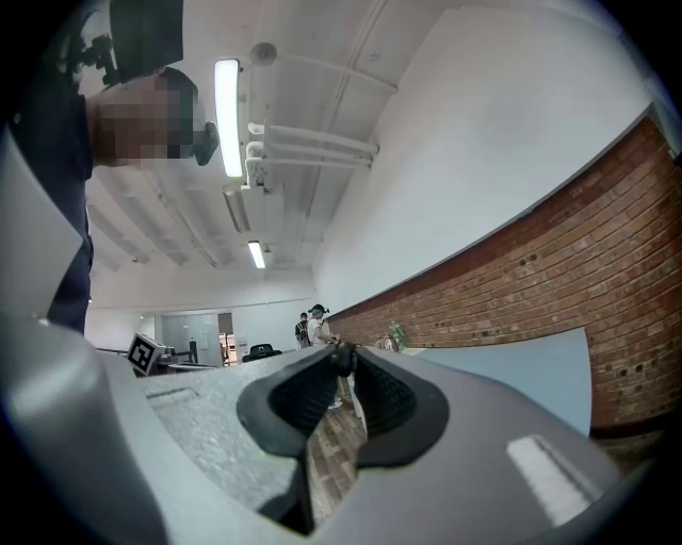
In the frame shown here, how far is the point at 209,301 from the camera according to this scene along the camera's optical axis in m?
3.652

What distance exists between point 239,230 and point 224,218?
2.658ft

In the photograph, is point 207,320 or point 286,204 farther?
point 207,320

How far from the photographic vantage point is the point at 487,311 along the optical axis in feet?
2.781

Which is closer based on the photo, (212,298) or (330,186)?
(330,186)

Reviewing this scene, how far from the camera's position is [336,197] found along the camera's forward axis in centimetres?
253.4

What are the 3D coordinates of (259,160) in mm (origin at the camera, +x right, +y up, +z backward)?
(-832, 1058, -1287)

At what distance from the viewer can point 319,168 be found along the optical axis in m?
1.985

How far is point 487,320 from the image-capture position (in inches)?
33.23

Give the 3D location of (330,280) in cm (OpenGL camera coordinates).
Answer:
(-30.6, -22.8, -334.2)

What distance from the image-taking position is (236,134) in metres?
1.092

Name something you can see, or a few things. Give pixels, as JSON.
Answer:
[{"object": "knife", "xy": [341, 354]}]

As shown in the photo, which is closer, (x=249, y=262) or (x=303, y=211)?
(x=303, y=211)

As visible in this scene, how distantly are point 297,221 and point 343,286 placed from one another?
152.0 centimetres

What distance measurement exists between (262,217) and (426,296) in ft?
7.376

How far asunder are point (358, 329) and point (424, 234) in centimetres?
199.1

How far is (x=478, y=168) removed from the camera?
0.687 metres

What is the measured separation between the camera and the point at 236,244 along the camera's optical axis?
3.347m
